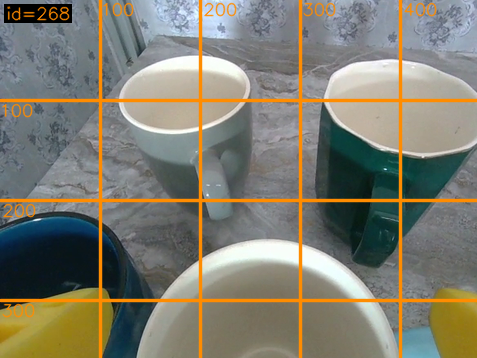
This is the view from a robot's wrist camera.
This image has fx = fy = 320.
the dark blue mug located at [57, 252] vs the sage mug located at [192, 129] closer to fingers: sage mug
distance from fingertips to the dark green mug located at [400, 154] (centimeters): 9.3
